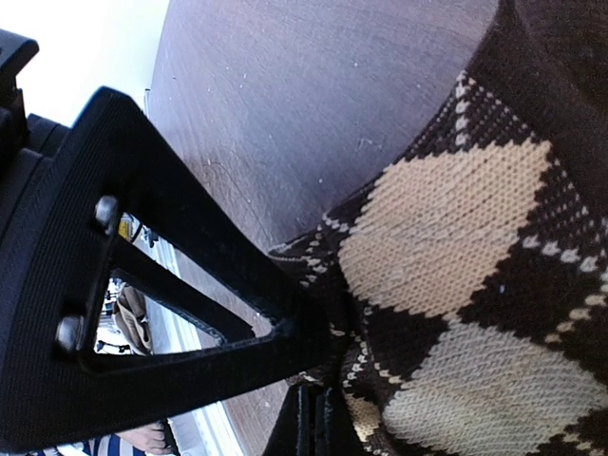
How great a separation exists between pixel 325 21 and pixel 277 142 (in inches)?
1.92

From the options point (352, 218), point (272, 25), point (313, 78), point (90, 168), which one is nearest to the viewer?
point (90, 168)

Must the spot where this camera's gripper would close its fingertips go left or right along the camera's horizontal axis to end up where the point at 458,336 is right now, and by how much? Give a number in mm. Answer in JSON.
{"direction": "right", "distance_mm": 27}

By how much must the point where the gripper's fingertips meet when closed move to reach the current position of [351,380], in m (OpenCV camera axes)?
(0.010, -0.012, -0.010)

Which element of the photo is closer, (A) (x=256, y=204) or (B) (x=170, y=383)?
(B) (x=170, y=383)

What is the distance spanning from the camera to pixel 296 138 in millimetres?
109

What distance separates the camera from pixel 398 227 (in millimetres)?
66

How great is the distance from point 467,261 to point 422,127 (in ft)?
0.105

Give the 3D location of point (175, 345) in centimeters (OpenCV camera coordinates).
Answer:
(-14.8, 13.2, 32.0)

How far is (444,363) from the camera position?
57mm

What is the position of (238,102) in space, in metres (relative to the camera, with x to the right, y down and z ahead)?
(-0.035, -0.062, 0.150)

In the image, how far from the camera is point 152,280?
0.346 ft

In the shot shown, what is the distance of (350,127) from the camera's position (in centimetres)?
8.7

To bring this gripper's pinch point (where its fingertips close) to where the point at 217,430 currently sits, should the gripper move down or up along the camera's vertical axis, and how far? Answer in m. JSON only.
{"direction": "down", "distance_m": 0.126}

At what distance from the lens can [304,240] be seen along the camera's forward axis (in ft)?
0.305

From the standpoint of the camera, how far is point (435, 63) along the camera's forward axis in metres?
0.062

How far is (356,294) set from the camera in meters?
0.076

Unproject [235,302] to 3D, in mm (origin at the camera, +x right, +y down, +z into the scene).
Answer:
(-40, 42, 170)

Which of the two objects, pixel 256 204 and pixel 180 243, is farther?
pixel 256 204

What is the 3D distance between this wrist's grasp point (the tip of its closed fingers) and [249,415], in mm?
104

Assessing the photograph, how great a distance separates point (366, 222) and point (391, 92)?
0.109 feet

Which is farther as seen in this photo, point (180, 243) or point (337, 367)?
point (337, 367)

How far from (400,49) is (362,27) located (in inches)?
0.69

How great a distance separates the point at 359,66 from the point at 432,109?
2.9cm

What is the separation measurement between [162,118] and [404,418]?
1.251 feet

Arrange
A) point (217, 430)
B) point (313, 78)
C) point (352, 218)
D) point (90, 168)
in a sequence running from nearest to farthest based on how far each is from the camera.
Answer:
point (90, 168) < point (352, 218) < point (313, 78) < point (217, 430)

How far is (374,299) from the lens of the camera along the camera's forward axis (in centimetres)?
7.1
